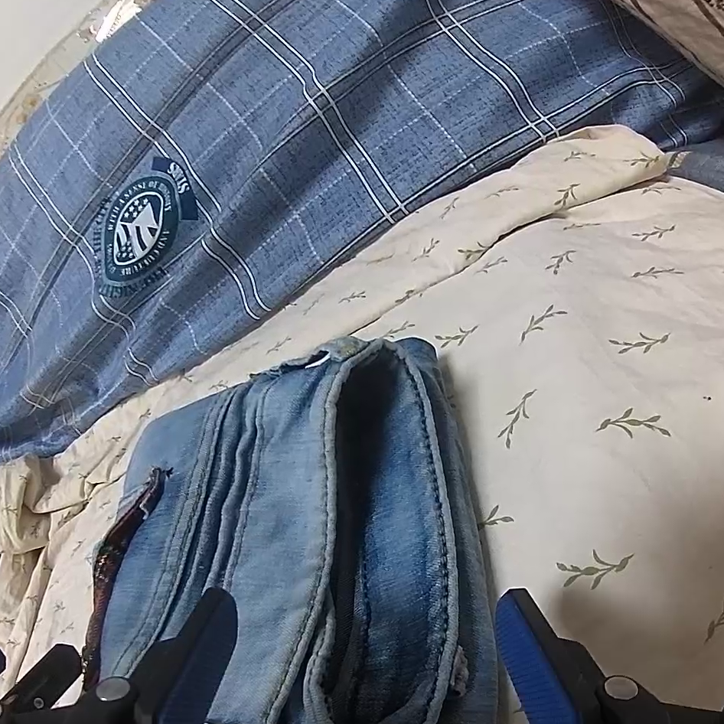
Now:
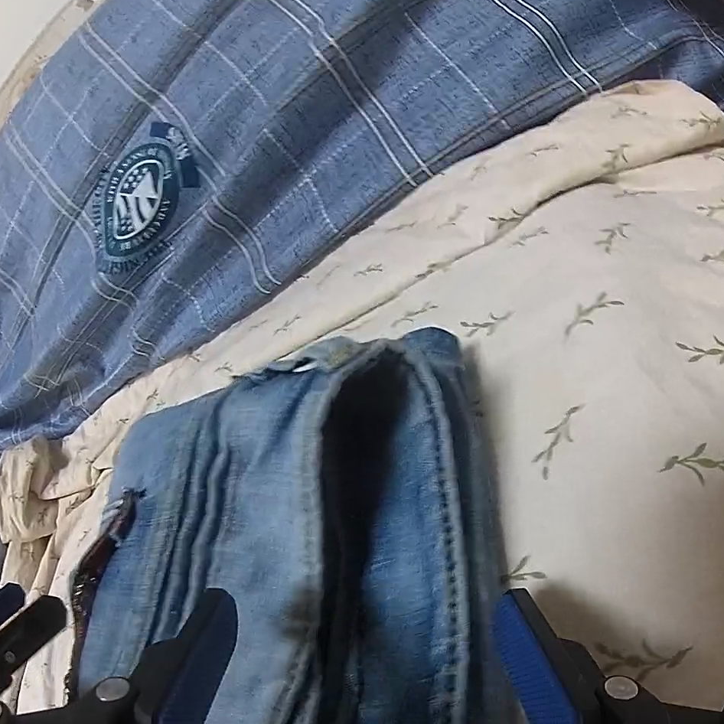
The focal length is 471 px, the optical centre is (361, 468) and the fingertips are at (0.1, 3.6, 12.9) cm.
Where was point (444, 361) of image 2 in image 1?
[424, 363]
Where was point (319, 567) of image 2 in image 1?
[332, 514]
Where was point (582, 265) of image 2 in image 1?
[535, 285]
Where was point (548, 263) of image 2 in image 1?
[507, 286]
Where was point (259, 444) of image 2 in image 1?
[281, 420]
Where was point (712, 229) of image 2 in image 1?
[643, 251]
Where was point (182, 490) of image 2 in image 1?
[210, 464]
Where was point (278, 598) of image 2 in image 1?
[297, 543]
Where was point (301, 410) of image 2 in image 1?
[319, 390]
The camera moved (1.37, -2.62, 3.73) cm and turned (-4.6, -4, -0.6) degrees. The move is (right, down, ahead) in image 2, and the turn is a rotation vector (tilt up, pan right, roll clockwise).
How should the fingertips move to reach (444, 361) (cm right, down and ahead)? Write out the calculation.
Match in image 1: (424, 363)
Lens distortion: small
With the camera's turn undone = (424, 363) rotated by (4.6, 4, 0.6) degrees = (461, 322)
Disparity in y = 322 - 361 = -39 px
Pixels from centre = 322 - 468 = -146 px
Depth = (focal length * move down - pixels from centre * move ahead) / disparity = (471 * (-2.62) - (-146) * 3.73) / (-39) = (-1234.02 - (-544.58)) / (-39) = -689.44 / (-39) = 17.7 cm
Right of the camera = (x - centre x) * depth / focal length = (444 - 361) * 17.7 / 471 = 3.1 cm
Down from the camera = (y - centre y) * depth / focal length = (361 - 468) * 17.7 / 471 = -4.0 cm
Offset = (right, down, depth) - fingertips = (3.1, -4.0, 17.7) - (0.1, 3.6, 12.9) = (3.0, -7.6, 4.8) cm
Between the fingers? no
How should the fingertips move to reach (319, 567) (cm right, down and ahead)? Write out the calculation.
Match in image 1: (332, 514)
Lens distortion: small
With the camera's turn undone = (332, 514) rotated by (4.6, 4, 0.6) degrees = (365, 476)
Disparity in y = 476 - 567 = -91 px
Pixels from centre = 476 - 468 = 8 px
Depth = (focal length * move down - pixels from centre * move ahead) / disparity = (471 * (-2.62) - 8 * 3.73) / (-91) = (-1234.02 - 29.84) / (-91) = -1263.86 / (-91) = 13.9 cm
Right of the camera = (x - centre x) * depth / focal length = (319 - 361) * 13.9 / 471 = -1.2 cm
Down from the camera = (y - centre y) * depth / focal length = (567 - 468) * 13.9 / 471 = 2.9 cm
Offset = (right, down, depth) - fingertips = (-1.2, 2.9, 13.9) - (0.1, 3.6, 12.9) = (-1.3, -0.7, 1.0) cm
Between the fingers? maybe
